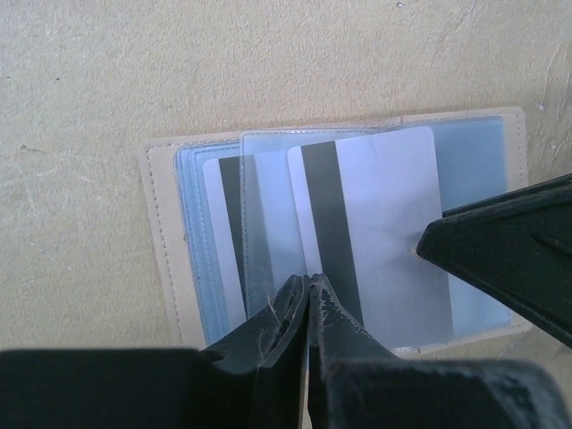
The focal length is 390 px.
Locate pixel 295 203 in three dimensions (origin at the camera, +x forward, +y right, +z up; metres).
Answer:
(0.148, 0.004, 0.004)

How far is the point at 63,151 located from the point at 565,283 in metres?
0.172

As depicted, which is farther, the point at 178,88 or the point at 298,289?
the point at 178,88

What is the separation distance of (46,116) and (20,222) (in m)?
0.039

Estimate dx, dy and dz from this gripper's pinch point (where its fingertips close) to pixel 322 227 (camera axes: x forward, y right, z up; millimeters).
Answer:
(0, 5, 21)

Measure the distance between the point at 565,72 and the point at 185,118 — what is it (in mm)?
170

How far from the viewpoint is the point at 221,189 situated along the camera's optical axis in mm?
151

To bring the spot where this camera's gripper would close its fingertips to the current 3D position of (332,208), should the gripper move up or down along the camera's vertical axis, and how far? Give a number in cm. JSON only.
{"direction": "up", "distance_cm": 2.9}

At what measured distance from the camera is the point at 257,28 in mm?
149

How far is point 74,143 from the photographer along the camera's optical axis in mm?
147

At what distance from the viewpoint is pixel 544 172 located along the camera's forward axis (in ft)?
0.551

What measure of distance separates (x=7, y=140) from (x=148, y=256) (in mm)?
62

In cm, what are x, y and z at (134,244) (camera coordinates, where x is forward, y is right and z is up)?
(15.3, -5.7, -1.1)

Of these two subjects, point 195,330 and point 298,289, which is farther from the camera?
point 195,330

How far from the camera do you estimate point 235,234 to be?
15.2 centimetres

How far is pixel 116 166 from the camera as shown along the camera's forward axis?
14.9 cm

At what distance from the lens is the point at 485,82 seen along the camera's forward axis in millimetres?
160

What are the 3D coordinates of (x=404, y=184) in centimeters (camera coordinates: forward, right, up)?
(14.5, 4.6, 1.2)

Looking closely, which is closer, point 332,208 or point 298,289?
point 298,289

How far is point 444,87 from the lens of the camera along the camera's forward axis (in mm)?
159

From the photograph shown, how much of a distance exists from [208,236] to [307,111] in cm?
6.3

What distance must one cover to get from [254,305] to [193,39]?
0.340 ft

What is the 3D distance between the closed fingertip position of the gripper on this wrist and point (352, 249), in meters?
0.021

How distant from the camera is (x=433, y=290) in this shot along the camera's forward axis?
0.508 ft

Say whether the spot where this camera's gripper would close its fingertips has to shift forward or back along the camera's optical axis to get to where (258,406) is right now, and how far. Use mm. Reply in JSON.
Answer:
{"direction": "back", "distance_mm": 98}
